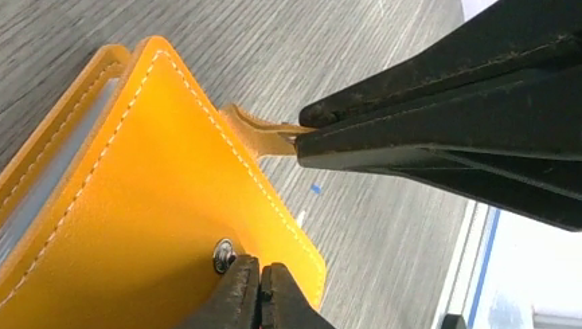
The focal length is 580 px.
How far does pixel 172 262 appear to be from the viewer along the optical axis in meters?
0.12

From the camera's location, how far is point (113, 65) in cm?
13.4

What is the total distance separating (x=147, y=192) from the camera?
0.11 meters

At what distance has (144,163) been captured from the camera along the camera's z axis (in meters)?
0.11

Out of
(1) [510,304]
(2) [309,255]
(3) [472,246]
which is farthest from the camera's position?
(1) [510,304]

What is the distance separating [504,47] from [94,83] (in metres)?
0.09

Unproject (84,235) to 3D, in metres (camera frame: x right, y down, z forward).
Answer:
(-0.037, 0.013, 0.101)

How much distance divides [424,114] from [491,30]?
0.83 inches

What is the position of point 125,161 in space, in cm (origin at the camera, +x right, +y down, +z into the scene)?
(-3.1, 0.0, 10.8)

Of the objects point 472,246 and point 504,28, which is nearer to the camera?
point 504,28

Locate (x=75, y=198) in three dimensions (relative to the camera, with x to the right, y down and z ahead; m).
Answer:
(-0.038, 0.006, 0.099)

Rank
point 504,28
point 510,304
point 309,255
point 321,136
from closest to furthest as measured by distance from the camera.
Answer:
point 504,28, point 321,136, point 309,255, point 510,304

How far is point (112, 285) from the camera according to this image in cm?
10.6

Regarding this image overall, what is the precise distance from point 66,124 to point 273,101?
3.77 inches

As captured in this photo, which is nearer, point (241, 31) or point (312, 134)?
point (312, 134)

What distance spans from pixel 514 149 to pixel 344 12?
163 mm

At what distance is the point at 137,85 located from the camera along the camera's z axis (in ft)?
0.37

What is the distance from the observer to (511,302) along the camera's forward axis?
533 mm

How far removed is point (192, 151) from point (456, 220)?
0.31m

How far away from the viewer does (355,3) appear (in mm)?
269

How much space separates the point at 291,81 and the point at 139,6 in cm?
7.7

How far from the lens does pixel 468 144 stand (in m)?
0.12
